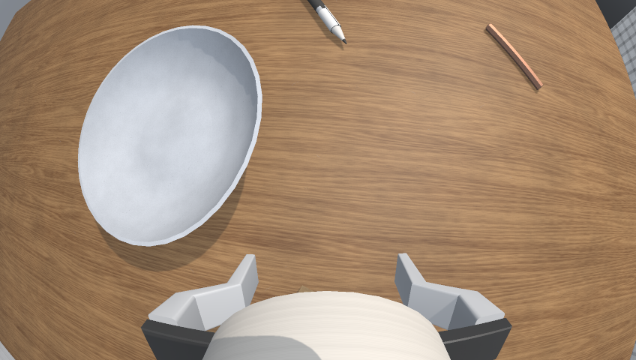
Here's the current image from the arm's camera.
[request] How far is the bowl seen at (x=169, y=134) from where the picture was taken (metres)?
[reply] 0.208
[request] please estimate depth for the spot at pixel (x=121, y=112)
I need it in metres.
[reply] 0.205
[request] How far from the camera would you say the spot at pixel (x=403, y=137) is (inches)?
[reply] 7.8
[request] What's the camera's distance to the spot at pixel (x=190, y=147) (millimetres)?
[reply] 204
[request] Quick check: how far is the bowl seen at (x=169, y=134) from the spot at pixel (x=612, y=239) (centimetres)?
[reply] 45.8
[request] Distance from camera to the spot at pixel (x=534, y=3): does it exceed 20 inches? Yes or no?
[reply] No
